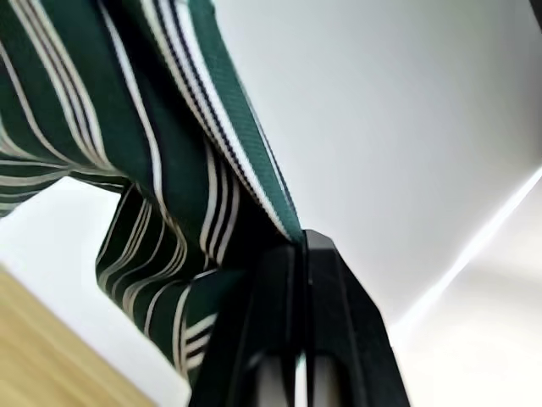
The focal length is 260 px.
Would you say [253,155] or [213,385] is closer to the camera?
[213,385]

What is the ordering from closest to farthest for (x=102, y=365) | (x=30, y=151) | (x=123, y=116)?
(x=123, y=116) < (x=30, y=151) < (x=102, y=365)

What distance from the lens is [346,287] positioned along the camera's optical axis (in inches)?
2.59

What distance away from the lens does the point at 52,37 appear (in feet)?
0.216

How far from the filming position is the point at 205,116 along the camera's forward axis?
66mm

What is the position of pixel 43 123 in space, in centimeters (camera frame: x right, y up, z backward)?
(-7.7, 3.1, -8.4)

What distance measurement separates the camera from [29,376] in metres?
0.504

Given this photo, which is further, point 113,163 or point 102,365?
point 102,365

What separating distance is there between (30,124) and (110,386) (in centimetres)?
69.5

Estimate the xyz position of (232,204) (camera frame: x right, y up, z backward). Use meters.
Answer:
(-0.014, 0.004, -0.080)

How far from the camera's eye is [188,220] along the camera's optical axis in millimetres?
86

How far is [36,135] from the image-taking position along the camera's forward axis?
91mm

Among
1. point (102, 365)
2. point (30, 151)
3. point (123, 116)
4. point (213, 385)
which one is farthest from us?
point (102, 365)

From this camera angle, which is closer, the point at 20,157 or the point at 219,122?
the point at 219,122

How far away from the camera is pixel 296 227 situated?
0.087m

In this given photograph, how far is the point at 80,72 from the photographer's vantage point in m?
0.068

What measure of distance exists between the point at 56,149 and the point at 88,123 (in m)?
0.031

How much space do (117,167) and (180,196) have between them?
0.024 meters

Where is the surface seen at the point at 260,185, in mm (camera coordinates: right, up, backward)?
(-5, 10, -75)

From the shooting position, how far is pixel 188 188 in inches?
3.11

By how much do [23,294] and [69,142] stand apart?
63.1 cm

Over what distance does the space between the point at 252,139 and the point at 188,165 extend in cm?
2.1
